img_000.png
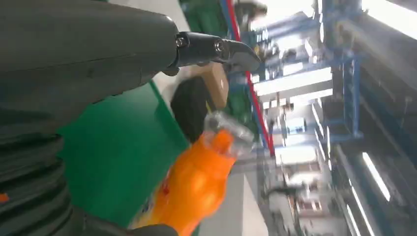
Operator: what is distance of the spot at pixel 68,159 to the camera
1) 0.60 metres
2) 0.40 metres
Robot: 2) 0.40 metres
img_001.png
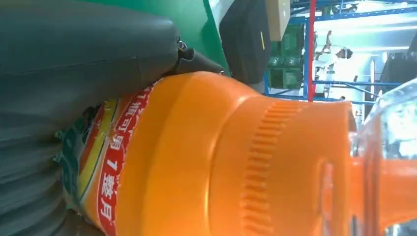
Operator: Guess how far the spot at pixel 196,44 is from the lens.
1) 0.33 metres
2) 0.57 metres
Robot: 2) 0.57 metres
